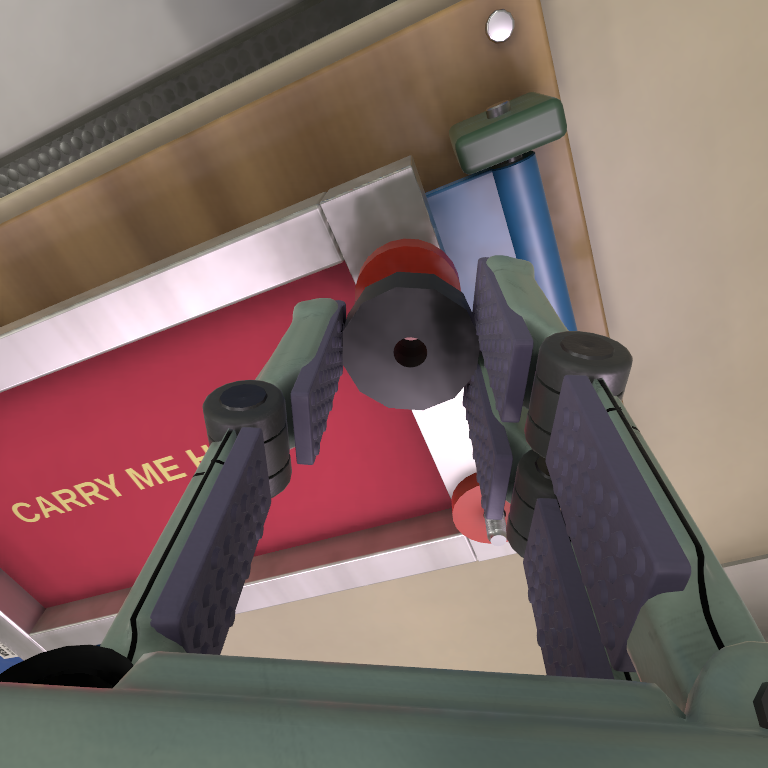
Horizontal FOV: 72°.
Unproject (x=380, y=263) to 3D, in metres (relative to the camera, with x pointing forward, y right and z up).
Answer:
(0.162, -0.001, 0.037)

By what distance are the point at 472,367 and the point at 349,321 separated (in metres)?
0.03

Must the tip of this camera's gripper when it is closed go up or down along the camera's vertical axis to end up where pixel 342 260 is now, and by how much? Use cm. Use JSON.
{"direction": "up", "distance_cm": 3.5}

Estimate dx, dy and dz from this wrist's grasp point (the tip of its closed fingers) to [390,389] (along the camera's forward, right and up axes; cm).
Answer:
(1.1, -0.4, -0.6)

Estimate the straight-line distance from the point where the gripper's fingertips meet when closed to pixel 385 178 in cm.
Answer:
6.2

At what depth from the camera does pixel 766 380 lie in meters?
0.27

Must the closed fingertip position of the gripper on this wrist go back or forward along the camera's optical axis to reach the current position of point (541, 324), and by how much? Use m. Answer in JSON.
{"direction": "back", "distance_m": 0.032}

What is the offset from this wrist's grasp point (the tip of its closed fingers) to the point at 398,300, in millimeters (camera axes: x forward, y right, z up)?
(-2, -2, 15)

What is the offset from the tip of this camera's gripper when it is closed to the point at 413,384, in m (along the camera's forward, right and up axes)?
(0.010, 0.002, -0.005)

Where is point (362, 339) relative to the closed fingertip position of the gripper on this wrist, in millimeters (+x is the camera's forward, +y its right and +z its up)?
(4, -11, 6)

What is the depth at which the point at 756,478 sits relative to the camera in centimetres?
30.1

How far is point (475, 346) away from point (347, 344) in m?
0.03

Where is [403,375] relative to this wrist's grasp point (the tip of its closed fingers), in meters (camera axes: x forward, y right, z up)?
(0.009, 0.000, -0.003)

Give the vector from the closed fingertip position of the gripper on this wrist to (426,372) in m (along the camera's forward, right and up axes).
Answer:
(0.008, 0.005, -0.002)

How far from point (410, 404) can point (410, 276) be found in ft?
0.11

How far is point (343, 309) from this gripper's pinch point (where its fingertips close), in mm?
24

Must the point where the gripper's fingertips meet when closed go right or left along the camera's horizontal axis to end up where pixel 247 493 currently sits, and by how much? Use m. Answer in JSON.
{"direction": "left", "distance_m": 0.027}

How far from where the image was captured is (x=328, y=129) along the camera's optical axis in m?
0.20

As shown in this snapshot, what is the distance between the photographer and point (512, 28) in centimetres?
18.1

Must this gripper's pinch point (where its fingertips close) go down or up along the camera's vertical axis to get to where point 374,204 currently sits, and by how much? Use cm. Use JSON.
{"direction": "up", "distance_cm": 5.0}
